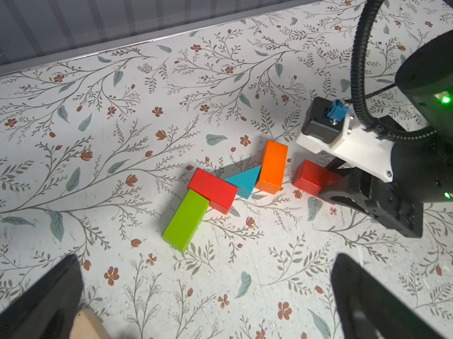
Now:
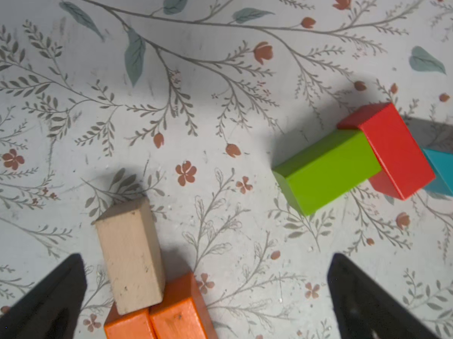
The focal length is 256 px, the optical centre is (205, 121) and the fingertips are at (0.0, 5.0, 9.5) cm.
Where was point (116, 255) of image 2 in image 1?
out of view
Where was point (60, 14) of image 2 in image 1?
[2, 226]
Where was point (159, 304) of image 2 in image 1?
out of view
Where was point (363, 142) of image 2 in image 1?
[193, 193]
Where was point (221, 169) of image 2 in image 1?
[133, 258]
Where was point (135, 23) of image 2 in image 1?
[51, 206]
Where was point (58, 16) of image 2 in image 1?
[1, 228]
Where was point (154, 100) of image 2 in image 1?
[76, 242]
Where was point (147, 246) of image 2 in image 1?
out of view
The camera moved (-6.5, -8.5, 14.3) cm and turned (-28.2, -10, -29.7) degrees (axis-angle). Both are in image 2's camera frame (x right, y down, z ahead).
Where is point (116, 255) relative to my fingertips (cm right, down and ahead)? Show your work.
Same point in image 1: out of view, so can't triangulate
Depth ≈ 16.2 cm
Right of the camera ≈ -5.6 cm
Down from the camera ≈ 8.0 cm
From the fingertips = (right, down, depth) − fingertips = (-5.6, 8.0, 16.2) − (0.0, 5.0, 9.5) = (-5.6, 3.0, 6.7) cm
Between the fingers? no
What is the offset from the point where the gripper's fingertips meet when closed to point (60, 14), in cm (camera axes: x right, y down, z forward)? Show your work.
Same point in image 1: (2, 226)
Lens distortion: small, but non-square pixels can throw off triangulation
Depth ≈ 19.1 cm
Right of the camera ≈ -10.8 cm
Down from the camera ≈ -7.5 cm
From the fingertips = (right, down, depth) − fingertips = (-10.8, -7.5, 19.1) − (0.0, 5.0, 9.5) = (-10.8, -12.5, 9.6) cm
Between the fingers? no
